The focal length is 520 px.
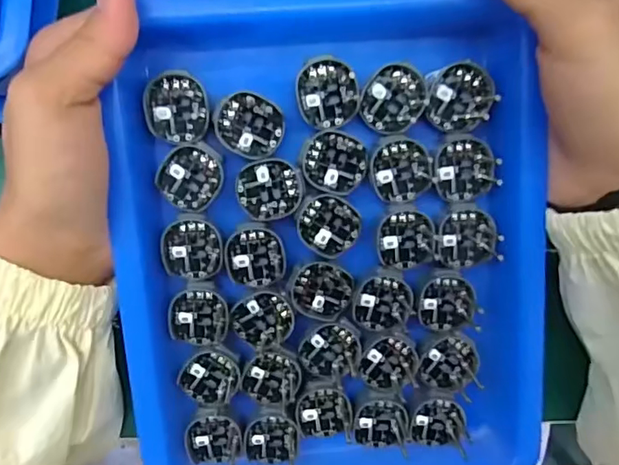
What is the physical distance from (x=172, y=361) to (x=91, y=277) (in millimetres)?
51

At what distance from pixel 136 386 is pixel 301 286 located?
0.080 meters

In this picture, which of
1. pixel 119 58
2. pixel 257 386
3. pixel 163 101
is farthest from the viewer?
pixel 257 386

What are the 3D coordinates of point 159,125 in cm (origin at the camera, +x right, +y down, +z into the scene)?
(-6.1, -4.4, 21.2)

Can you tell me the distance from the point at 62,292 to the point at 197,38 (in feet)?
0.367

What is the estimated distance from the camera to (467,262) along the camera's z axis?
0.754ft

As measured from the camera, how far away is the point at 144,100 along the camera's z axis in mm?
206

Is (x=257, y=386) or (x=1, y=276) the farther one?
(x=257, y=386)

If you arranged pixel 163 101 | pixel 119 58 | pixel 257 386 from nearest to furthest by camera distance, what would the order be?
1. pixel 119 58
2. pixel 163 101
3. pixel 257 386

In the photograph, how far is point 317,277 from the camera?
0.745 ft

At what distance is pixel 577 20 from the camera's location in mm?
163

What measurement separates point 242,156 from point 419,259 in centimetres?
8.9

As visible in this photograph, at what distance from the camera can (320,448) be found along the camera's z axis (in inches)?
9.52

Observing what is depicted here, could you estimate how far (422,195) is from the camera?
0.223m

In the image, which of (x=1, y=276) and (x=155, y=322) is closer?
(x=1, y=276)

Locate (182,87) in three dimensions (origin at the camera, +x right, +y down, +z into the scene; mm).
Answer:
(-51, -59, 211)

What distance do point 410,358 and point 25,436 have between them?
158 millimetres

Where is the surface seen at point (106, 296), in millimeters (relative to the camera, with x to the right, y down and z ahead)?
(-82, 26, 209)

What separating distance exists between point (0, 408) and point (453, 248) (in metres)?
0.188

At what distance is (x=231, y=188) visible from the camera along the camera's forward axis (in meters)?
0.218

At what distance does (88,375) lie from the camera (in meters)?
0.213

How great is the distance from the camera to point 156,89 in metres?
0.209

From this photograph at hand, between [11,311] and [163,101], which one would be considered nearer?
[11,311]
